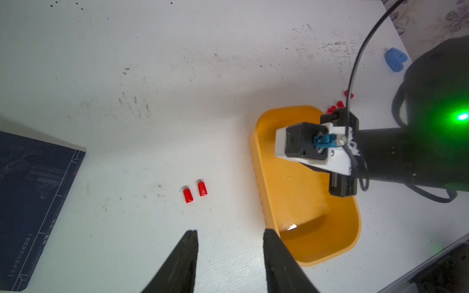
How far would the fingers have to move in a straight line to touch the dark blue booklet, in metres? Tell me briefly. Looks like 0.328 m.
